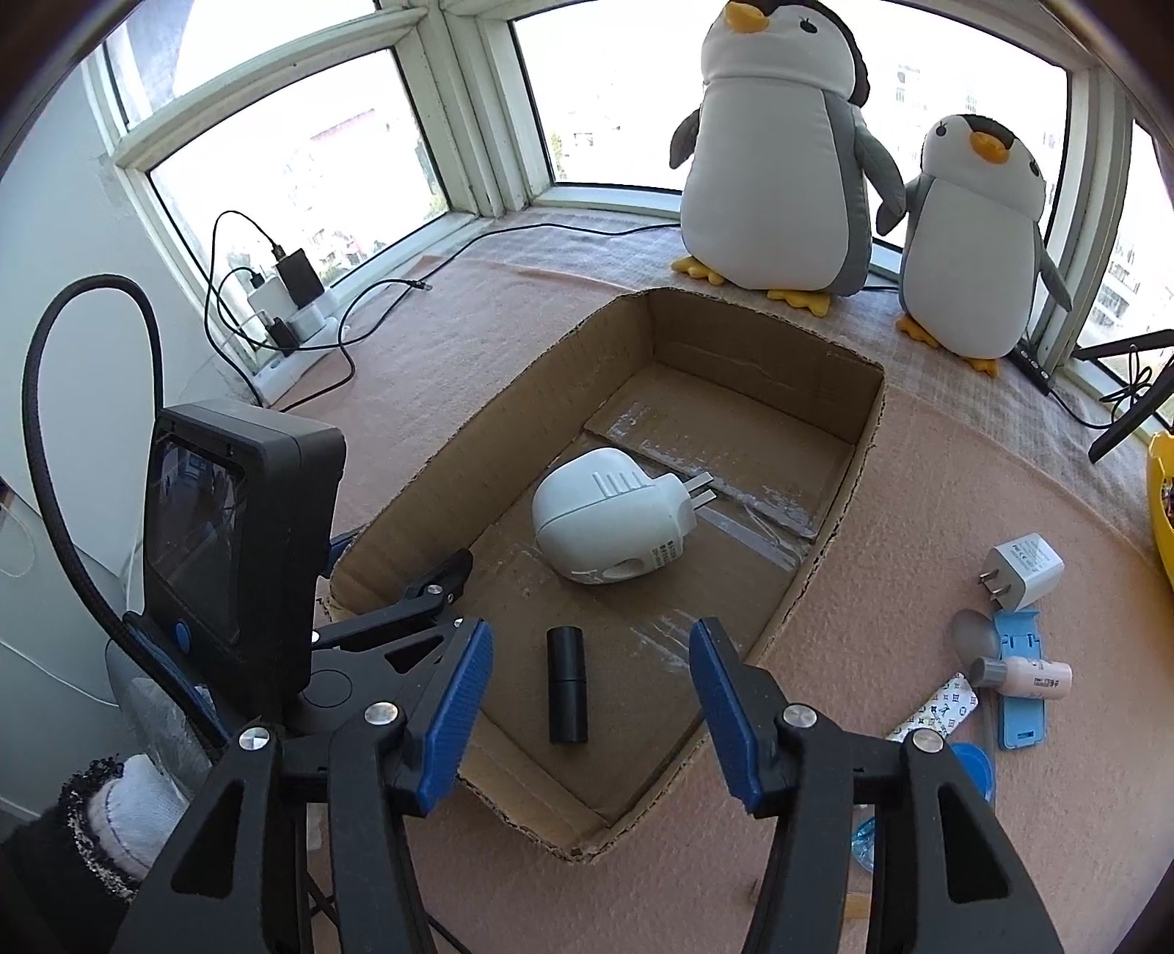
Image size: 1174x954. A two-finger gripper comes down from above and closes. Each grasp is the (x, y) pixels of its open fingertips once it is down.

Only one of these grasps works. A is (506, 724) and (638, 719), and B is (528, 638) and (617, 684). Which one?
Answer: B

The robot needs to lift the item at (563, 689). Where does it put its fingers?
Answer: [[529, 689], [612, 685]]

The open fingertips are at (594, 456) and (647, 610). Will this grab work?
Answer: Yes

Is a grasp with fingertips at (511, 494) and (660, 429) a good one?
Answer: No

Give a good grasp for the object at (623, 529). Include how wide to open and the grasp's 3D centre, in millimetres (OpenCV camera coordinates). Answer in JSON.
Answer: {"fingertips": [[533, 560], [693, 493]], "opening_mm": 83, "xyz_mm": [12, 7, 213]}

